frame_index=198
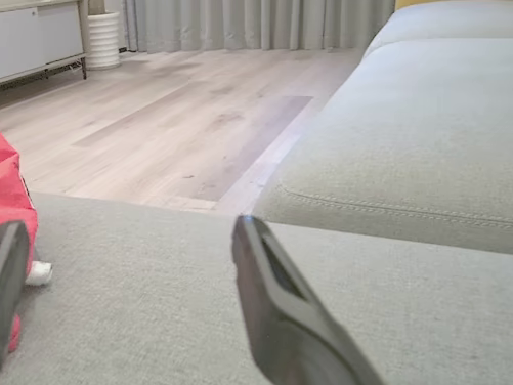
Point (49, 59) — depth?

8.7 feet.

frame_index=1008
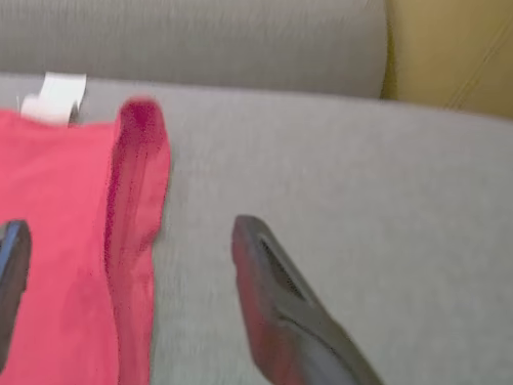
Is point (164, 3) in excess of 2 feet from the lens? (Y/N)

N.

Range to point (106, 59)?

1.3 feet.

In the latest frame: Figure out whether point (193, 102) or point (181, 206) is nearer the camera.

Point (181, 206).

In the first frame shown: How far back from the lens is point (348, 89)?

3.5 feet.

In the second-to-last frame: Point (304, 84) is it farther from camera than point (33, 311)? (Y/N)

Y.

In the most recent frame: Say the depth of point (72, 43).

1.2 feet.

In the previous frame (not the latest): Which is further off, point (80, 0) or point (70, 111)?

Point (80, 0).

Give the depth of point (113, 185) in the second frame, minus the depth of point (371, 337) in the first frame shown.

-0.3 feet.

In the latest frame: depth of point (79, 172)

0.7 feet.

